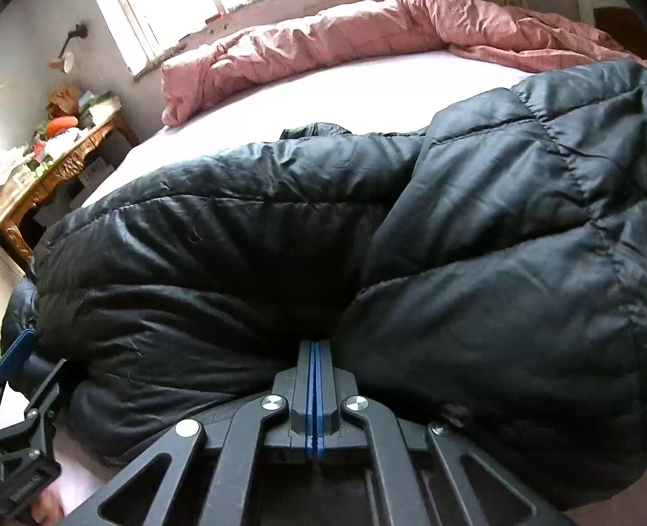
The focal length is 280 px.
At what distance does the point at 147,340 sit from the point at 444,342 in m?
0.109

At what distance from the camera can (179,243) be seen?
106mm

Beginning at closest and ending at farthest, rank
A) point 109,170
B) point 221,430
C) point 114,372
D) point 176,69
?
point 221,430 → point 114,372 → point 176,69 → point 109,170

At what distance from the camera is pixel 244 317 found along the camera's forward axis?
0.351 feet

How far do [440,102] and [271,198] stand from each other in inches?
12.69

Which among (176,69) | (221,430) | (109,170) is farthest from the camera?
(109,170)

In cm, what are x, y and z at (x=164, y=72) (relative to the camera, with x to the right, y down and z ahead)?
(-50.3, -62.7, 62.2)

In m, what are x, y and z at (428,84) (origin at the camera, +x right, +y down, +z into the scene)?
(0.175, -0.302, 0.367)

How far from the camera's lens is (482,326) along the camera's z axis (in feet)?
0.207

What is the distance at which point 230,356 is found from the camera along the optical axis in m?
0.102

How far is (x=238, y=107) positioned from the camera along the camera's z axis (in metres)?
0.576

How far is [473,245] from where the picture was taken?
0.240 feet

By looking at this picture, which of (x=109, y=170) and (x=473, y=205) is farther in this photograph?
(x=109, y=170)

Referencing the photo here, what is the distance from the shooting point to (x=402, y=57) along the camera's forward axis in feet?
1.881

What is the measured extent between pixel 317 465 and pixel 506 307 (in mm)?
64

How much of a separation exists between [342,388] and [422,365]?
0.088ft

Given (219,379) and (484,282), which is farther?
(219,379)

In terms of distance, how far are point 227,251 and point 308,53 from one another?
0.809 metres

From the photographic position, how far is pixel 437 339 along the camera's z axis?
0.073m

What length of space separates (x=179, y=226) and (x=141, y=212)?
27 mm

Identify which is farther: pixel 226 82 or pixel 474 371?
pixel 226 82

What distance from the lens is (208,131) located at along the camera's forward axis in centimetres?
50.1

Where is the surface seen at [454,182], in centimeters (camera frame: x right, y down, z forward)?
(4.3, -2.7, 8.1)
